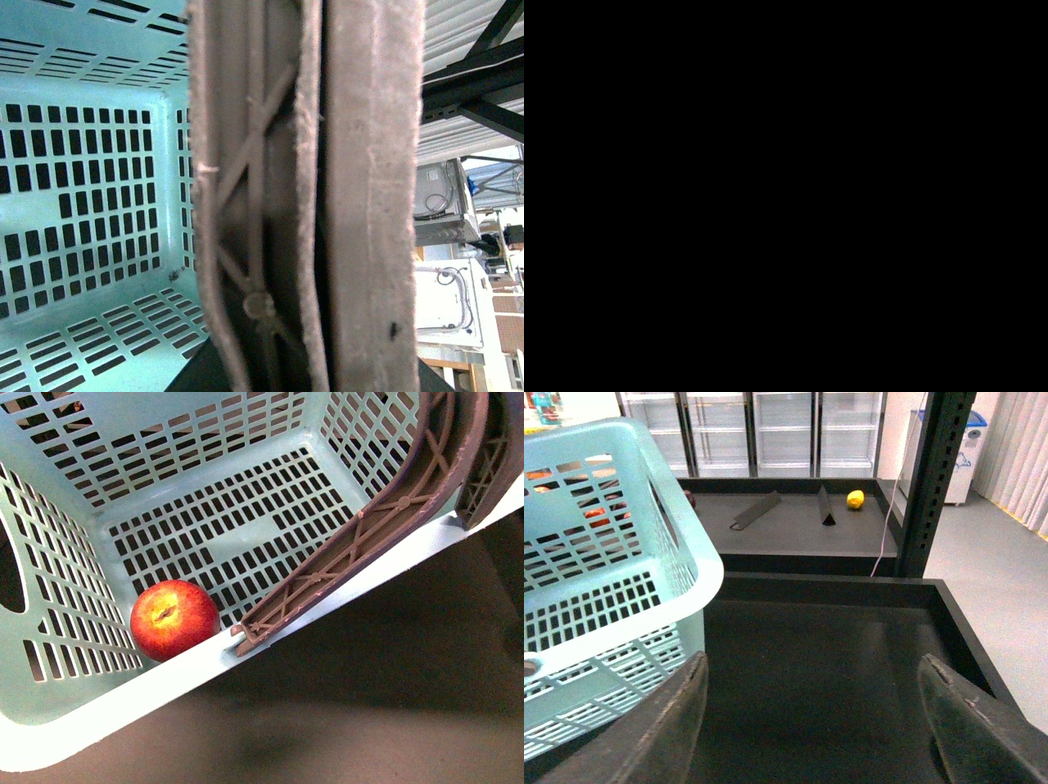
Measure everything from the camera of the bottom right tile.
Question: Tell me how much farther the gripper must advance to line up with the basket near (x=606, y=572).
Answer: 32 cm

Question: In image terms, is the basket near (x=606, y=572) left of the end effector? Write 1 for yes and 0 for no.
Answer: 1

